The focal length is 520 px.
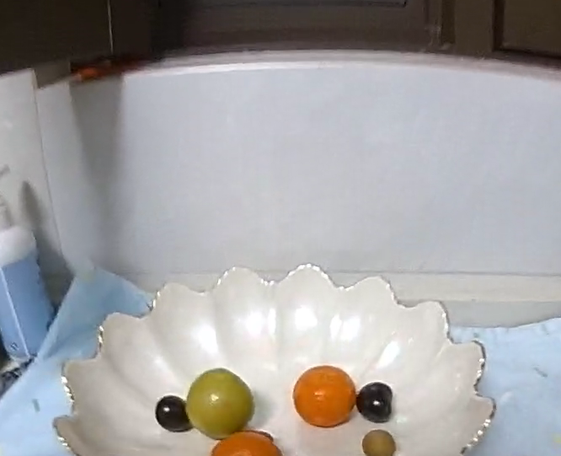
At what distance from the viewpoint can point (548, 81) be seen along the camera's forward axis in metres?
0.389

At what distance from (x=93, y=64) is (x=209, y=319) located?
0.276 m

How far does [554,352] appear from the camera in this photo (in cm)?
40.2

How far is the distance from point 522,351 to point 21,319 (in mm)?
453

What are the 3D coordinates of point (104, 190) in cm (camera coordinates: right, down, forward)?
(-16.1, -3.8, 45.8)

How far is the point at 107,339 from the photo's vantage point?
1.227 feet

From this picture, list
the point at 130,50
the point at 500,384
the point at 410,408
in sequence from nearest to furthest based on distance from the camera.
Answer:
1. the point at 410,408
2. the point at 500,384
3. the point at 130,50

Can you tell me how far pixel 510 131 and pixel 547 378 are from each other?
211 mm

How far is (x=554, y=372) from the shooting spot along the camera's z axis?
38.2 cm

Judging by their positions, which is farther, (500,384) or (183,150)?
(183,150)

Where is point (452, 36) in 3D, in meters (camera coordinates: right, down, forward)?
(0.158, -0.187, 0.454)

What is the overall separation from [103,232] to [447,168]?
12.47 inches

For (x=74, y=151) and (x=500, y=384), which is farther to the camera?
(x=74, y=151)

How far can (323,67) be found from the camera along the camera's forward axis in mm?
405

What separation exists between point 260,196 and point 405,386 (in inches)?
7.90

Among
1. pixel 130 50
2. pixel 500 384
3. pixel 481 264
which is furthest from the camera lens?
pixel 481 264

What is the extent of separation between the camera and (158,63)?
44.3 centimetres

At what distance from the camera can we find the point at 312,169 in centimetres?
43.8

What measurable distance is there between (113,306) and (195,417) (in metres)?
0.178

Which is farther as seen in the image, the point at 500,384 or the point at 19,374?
the point at 19,374

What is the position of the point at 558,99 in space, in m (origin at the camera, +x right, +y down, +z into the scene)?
(0.233, -0.119, 0.392)

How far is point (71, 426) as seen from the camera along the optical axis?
0.929ft

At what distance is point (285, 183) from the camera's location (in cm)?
44.4
